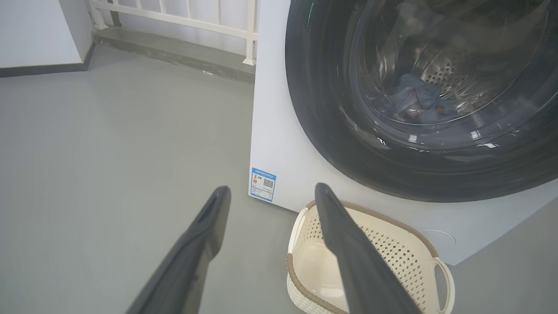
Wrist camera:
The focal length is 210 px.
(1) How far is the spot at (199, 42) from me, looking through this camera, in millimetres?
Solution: 1179
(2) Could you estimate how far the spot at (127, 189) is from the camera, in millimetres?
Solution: 595
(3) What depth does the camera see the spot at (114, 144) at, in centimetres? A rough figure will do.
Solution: 72
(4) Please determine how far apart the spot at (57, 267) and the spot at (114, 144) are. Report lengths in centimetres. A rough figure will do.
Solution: 41
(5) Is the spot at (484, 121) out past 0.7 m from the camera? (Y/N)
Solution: N
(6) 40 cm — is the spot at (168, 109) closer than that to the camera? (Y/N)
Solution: N
